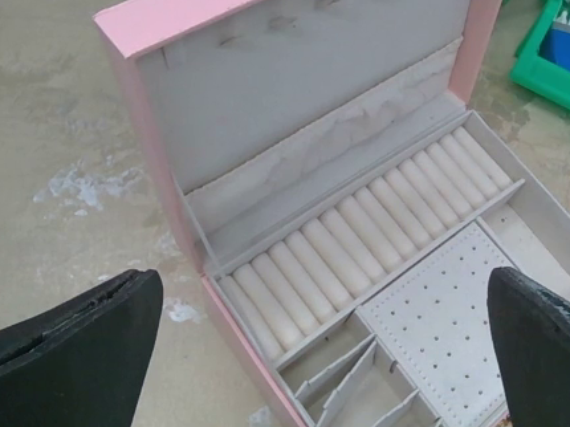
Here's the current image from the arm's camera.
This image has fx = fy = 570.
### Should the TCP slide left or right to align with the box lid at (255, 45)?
left

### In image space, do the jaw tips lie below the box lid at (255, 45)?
yes

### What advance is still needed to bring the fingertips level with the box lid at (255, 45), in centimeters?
approximately 13.8 centimeters

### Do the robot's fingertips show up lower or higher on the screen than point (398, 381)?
higher

